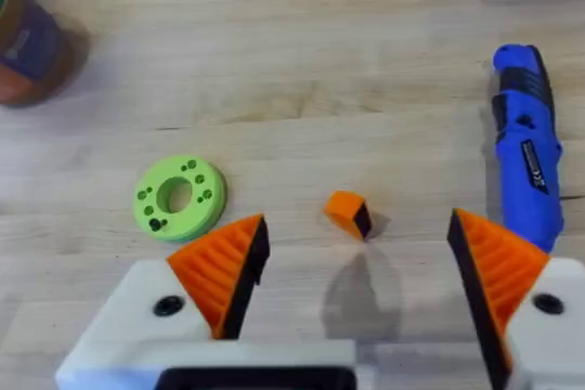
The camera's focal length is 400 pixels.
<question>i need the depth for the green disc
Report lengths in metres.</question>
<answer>0.38 meters</answer>
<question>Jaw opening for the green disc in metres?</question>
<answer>0.09 meters</answer>
